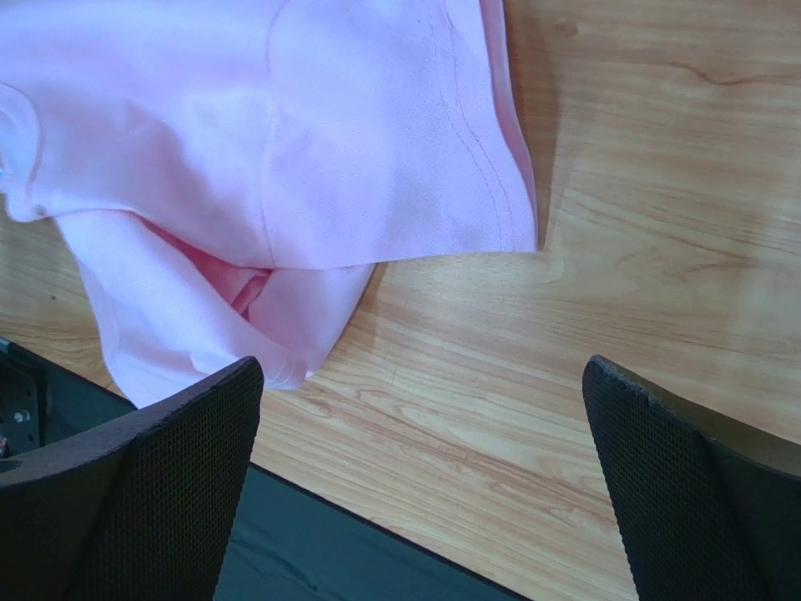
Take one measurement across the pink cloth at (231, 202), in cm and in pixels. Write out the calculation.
True size ≈ 23.7 cm
Endpoints: (6, 202), (533, 202)
Apparent size = 533 - 6 = 527 px
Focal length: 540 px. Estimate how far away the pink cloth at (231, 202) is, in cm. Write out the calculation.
Distance = focal length × true size / apparent size = 540 × 23.7 / 527 = 24.3 cm
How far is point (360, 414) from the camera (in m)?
0.293
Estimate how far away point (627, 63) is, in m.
0.204
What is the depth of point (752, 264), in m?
0.199
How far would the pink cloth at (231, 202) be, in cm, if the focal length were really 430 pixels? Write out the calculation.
Distance = focal length × true size / apparent size = 430 × 23.7 / 527 = 19.3 cm
